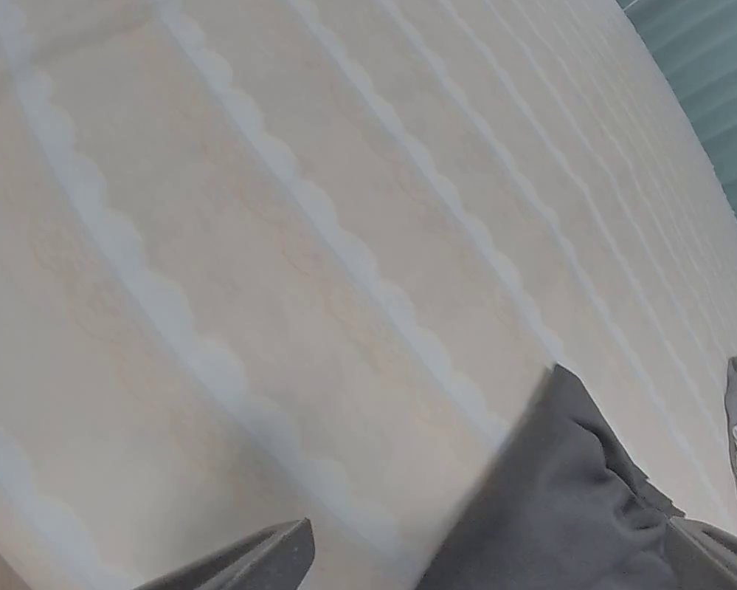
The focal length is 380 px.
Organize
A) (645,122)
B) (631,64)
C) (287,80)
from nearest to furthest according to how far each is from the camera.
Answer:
(287,80)
(645,122)
(631,64)

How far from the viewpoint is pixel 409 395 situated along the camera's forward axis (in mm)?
167

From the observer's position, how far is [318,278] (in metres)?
0.167

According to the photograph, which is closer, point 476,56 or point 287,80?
point 287,80

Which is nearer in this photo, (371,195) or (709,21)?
(371,195)

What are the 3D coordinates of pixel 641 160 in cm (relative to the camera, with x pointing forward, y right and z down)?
(41.8, 35.2, -19.6)

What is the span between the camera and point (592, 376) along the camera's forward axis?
228mm

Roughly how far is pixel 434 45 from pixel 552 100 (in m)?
0.148

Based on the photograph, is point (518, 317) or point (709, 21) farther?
point (709, 21)

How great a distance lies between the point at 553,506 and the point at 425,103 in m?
0.251

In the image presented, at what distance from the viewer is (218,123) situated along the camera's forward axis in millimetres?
169

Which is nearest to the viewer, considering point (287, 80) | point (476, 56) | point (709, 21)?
point (287, 80)

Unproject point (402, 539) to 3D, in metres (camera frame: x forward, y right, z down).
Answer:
(0.141, 0.009, 0.101)

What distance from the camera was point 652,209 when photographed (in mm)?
384

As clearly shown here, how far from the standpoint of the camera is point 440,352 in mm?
182

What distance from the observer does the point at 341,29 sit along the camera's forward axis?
0.731 feet

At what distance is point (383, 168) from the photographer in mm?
203

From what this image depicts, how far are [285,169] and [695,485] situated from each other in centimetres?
44.2

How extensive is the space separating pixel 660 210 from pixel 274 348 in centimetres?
50.1

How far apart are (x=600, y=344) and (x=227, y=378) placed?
0.800 feet

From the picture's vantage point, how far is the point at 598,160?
338 mm

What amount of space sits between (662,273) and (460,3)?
351 millimetres

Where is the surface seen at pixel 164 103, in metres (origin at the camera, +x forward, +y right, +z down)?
(0.160, -0.093, -0.084)
